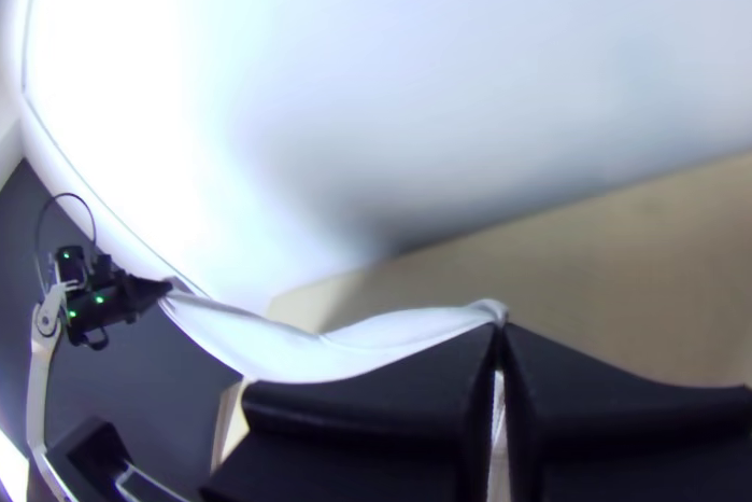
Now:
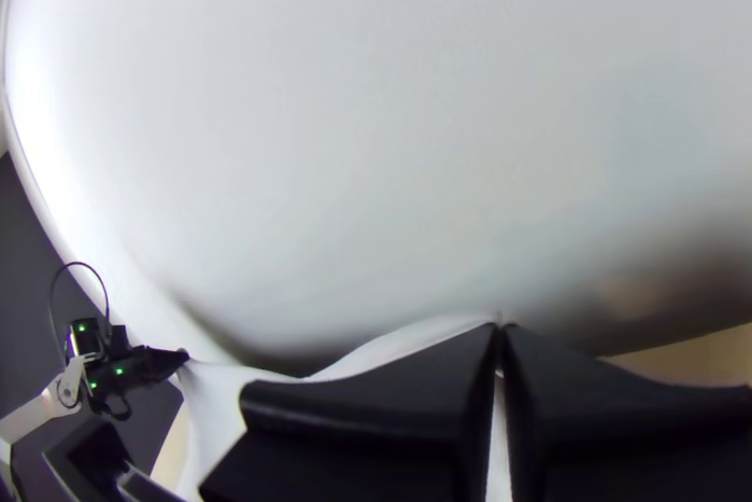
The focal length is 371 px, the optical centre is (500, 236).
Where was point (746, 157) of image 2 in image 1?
[671, 90]
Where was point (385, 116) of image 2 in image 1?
[507, 75]
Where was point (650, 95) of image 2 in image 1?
[624, 65]
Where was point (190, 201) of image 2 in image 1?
[351, 128]
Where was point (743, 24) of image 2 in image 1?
[666, 33]
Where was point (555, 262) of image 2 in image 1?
[584, 142]
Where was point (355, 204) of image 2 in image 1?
[483, 118]
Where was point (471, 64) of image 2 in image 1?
[550, 54]
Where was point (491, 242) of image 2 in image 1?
[553, 134]
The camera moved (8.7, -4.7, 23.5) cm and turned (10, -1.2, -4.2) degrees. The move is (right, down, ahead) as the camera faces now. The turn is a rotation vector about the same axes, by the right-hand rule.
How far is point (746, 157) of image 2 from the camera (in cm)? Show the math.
Same point in image 1: (671, 90)
Lens distortion: too large to triangulate
Depth ~ 16.8 cm
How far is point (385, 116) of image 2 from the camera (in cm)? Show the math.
Same point in image 1: (507, 75)
Lens distortion: too large to triangulate
Depth ~ 18.1 cm
